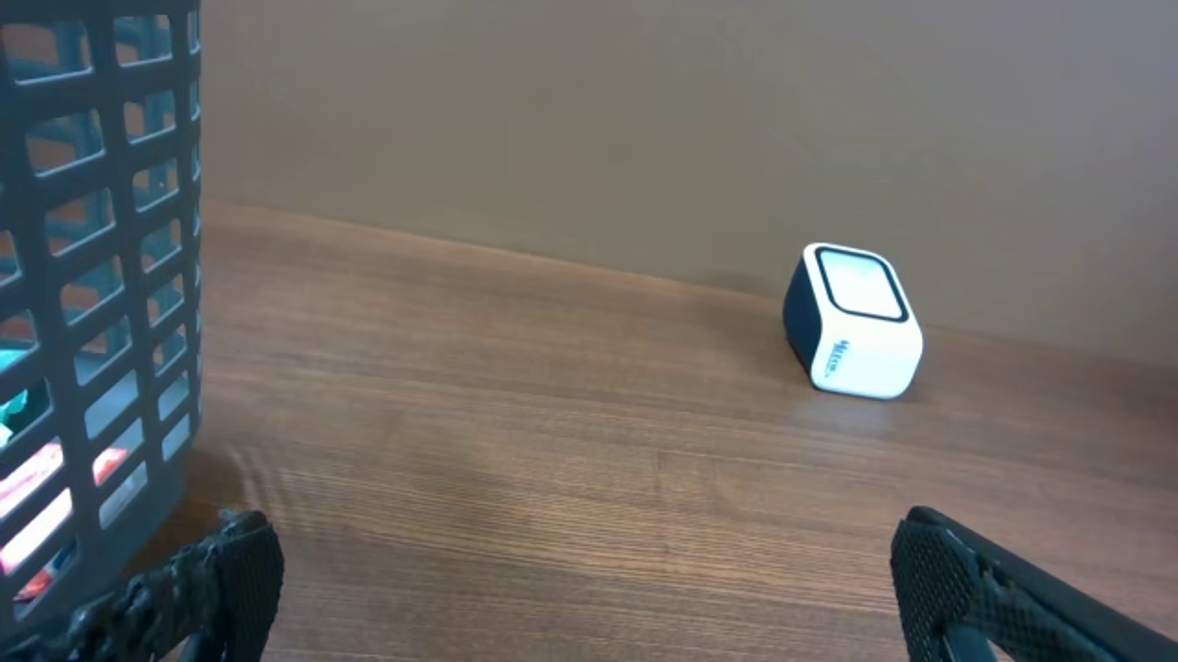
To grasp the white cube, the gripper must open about 11.3 cm.
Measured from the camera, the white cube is 47.6 cm away.
